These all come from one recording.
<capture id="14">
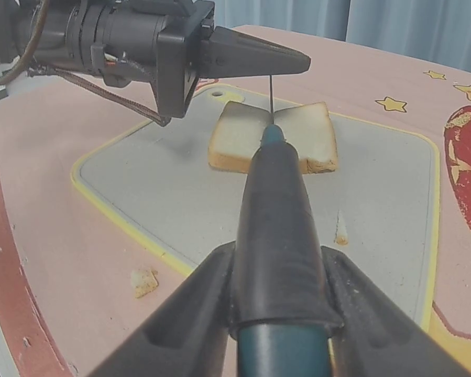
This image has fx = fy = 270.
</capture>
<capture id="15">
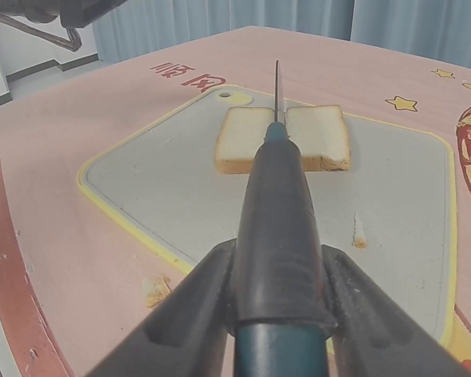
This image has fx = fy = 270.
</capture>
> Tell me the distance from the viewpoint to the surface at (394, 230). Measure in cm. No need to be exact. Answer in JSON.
{"value_cm": 15}
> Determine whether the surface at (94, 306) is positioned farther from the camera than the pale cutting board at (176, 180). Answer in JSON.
{"value": false}
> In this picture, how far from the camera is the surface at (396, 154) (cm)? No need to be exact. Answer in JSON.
{"value_cm": 19}
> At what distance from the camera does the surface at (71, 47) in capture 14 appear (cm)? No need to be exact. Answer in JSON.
{"value_cm": 15}
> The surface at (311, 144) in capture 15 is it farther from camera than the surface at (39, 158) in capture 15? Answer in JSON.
{"value": false}
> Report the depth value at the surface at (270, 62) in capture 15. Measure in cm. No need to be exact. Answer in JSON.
{"value_cm": 37}
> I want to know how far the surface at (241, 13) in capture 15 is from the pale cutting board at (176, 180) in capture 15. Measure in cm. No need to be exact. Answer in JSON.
{"value_cm": 129}
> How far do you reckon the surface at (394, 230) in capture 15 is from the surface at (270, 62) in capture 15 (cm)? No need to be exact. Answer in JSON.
{"value_cm": 31}
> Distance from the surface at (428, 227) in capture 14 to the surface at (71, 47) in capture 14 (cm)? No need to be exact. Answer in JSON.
{"value_cm": 25}
